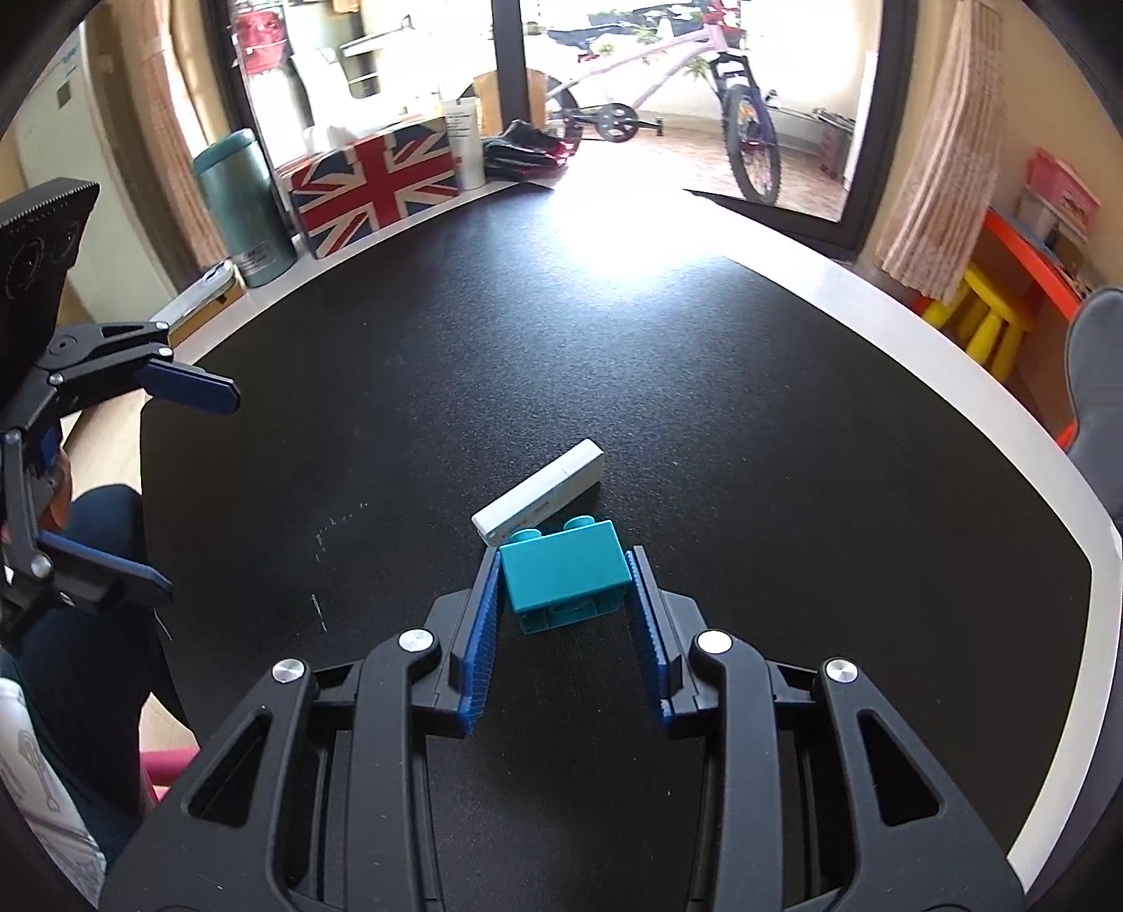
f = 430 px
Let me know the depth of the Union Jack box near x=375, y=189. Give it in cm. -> 32.4 cm.
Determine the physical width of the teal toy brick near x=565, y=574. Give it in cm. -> 3.2 cm.
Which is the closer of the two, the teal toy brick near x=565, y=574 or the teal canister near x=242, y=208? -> The teal toy brick.
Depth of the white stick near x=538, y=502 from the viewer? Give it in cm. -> 16.1 cm.
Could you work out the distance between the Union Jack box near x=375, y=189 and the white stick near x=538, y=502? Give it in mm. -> 356 mm.
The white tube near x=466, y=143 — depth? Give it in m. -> 0.350 m.
